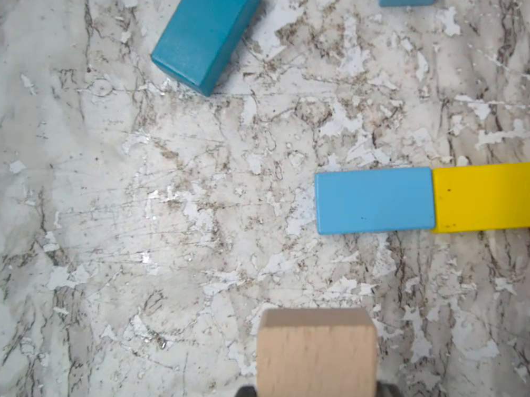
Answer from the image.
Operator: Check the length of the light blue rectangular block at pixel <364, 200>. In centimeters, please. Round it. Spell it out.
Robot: Six centimetres.
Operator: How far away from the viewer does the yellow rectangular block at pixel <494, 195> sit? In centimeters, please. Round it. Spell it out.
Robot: Seventeen centimetres.
